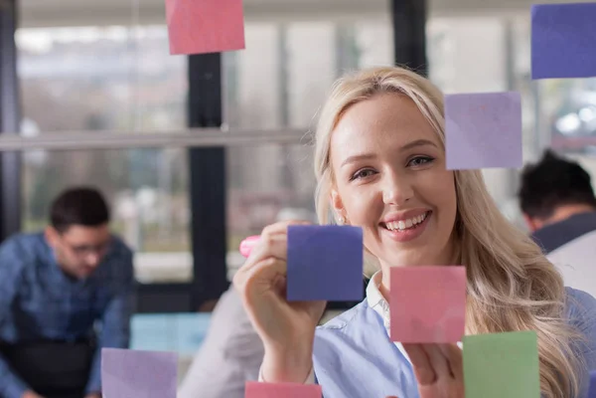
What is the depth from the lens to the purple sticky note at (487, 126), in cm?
136.6
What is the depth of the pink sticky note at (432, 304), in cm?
134.9
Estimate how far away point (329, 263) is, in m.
1.362
